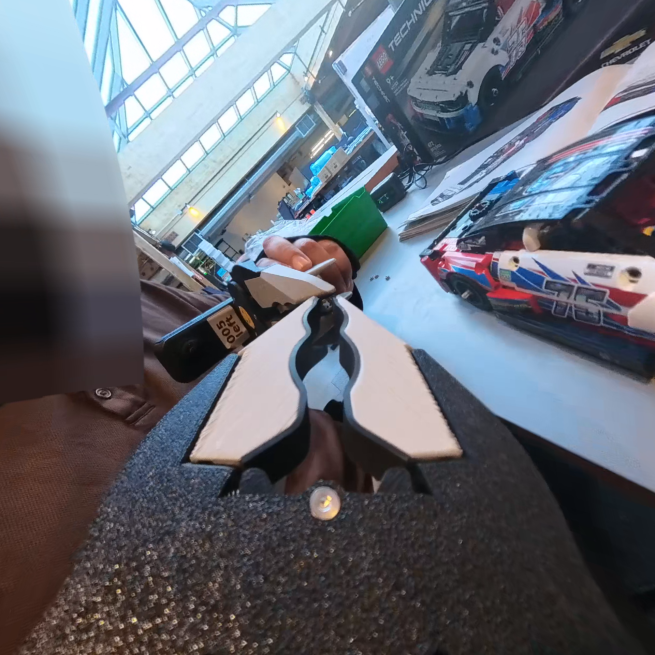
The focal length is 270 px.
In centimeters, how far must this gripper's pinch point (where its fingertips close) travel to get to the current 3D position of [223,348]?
15.1

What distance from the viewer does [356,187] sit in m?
1.020

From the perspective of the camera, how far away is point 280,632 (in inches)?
1.48

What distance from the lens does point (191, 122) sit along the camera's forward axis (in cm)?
450.3

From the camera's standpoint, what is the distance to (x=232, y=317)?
0.274 meters

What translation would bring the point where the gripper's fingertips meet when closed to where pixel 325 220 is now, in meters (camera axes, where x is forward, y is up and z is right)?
(0.623, 0.289, -0.006)

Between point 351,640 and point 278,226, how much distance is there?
41.42 inches

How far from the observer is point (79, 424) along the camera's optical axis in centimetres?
20.3

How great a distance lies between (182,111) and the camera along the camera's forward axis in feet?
14.592

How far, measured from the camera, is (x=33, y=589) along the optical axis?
146mm

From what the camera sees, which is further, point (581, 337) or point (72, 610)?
point (581, 337)

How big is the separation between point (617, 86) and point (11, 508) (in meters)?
0.641

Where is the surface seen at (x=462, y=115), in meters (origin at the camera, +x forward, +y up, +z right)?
(0.542, 0.417, 0.265)

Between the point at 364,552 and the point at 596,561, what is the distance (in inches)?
5.73

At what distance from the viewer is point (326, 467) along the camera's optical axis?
0.829ft

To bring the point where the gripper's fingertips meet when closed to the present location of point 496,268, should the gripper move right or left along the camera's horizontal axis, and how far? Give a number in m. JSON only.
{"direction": "right", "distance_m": 0.123}

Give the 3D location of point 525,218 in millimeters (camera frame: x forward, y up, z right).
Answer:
(164, 65, 118)

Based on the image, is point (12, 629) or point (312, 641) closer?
point (312, 641)

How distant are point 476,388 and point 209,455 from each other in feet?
0.631

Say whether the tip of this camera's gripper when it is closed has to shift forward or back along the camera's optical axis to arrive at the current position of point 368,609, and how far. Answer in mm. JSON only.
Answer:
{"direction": "back", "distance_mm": 113}

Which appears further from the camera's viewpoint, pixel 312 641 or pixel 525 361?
pixel 525 361

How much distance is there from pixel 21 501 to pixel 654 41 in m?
0.735

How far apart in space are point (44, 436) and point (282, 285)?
192 millimetres

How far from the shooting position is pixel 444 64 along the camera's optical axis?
19.32 inches

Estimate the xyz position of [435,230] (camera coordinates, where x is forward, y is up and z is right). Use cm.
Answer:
(43.1, 15.3, 16.9)

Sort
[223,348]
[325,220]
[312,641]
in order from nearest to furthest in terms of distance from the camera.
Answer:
[312,641], [223,348], [325,220]

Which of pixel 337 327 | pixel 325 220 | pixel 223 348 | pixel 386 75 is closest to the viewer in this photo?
pixel 337 327
